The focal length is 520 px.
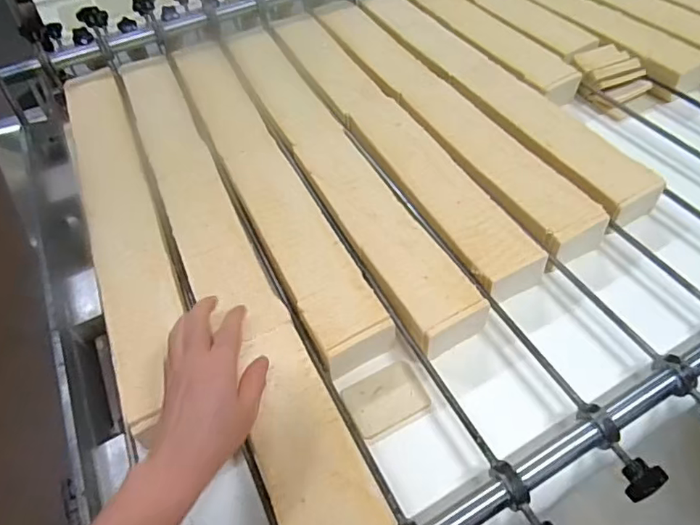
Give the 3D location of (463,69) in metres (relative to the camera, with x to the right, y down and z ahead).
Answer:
(0.177, -0.300, 0.786)

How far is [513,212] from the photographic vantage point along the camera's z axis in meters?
0.605

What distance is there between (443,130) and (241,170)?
282 millimetres

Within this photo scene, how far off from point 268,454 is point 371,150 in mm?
406

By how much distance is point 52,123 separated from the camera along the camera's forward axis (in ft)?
3.261

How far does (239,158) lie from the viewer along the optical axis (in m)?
0.699

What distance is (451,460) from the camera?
0.489 m

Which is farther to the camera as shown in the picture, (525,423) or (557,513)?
(557,513)

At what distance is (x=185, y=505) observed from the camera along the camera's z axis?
0.364 m

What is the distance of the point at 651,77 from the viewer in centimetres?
76.6

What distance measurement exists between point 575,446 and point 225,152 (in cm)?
54.3

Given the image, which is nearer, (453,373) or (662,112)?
(453,373)

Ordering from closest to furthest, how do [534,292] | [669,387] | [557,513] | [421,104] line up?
[669,387] < [534,292] < [421,104] < [557,513]

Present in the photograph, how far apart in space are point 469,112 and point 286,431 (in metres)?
0.502

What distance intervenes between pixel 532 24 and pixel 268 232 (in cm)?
62.5

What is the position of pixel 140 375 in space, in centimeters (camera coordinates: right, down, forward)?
(-20.2, 10.8, 51.5)

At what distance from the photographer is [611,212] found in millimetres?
597

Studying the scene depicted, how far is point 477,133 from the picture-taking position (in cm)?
69.4

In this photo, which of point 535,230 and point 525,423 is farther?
point 535,230

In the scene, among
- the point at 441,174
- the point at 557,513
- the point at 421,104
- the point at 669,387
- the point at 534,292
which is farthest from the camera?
the point at 557,513

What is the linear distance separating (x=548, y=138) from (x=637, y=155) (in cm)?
18.3

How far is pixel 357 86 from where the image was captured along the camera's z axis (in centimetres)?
78.9

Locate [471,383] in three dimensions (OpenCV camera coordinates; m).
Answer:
(0.125, 0.124, 0.533)
